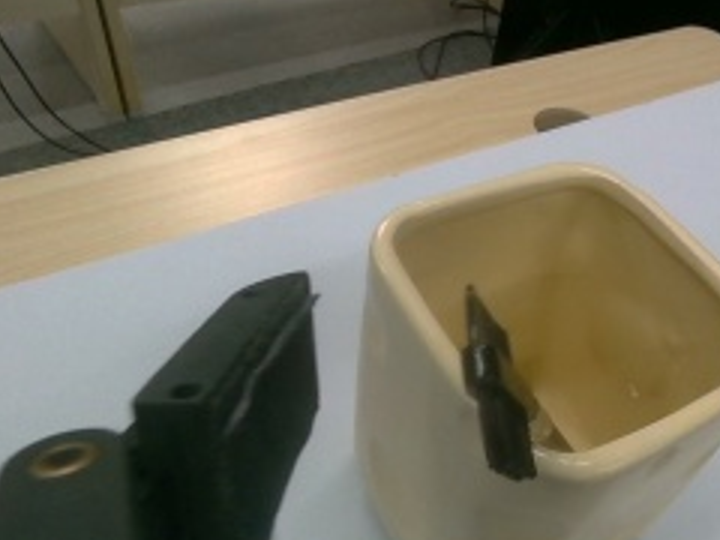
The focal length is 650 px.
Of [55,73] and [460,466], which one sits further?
[55,73]

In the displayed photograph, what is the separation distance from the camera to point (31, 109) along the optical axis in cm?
142.8

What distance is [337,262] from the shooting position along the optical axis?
0.296 meters

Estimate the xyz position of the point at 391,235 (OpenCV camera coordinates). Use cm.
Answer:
(0.8, -0.8, 15.4)

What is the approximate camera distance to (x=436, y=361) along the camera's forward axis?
13.1 cm

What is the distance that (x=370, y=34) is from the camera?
5.811ft

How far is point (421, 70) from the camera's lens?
5.722 feet

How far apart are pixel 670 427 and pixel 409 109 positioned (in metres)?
0.335

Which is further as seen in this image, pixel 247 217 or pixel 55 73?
pixel 55 73

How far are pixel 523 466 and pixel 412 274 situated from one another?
8.8cm

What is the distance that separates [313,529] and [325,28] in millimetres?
1669

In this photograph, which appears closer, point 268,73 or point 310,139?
point 310,139

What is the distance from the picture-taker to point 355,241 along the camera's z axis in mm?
307

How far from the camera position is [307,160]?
15.02 inches

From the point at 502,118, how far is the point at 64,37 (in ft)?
4.149

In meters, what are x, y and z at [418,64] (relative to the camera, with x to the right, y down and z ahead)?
(0.162, -0.556, 1.760)

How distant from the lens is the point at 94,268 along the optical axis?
0.288 m

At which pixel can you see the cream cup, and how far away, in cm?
[547, 376], 23.2 cm
